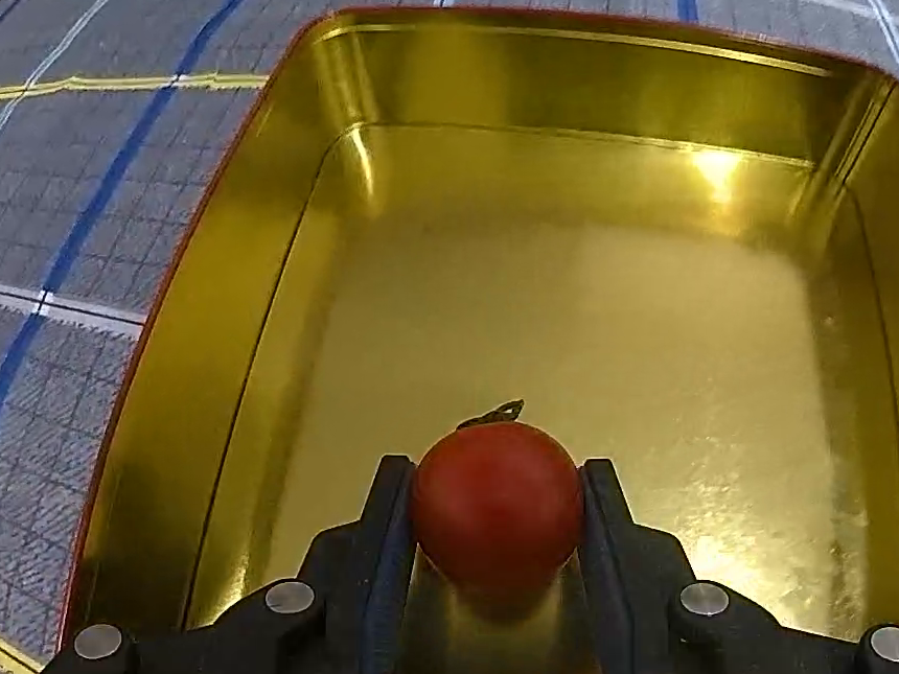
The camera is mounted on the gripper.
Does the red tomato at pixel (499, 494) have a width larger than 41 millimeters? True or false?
false

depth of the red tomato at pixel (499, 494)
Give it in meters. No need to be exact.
0.10

